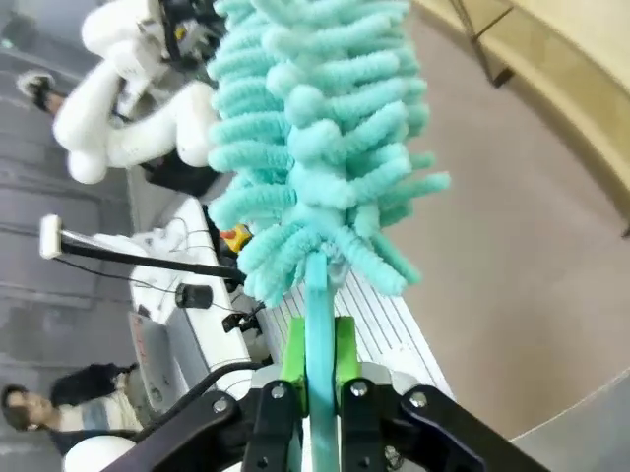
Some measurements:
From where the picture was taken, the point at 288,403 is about 92 mm away.
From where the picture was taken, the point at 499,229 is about 596 mm away.
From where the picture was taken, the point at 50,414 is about 1196 mm away.
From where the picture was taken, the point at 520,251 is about 568 mm away.
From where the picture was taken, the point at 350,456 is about 74 mm away.
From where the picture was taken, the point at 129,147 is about 880 mm away.
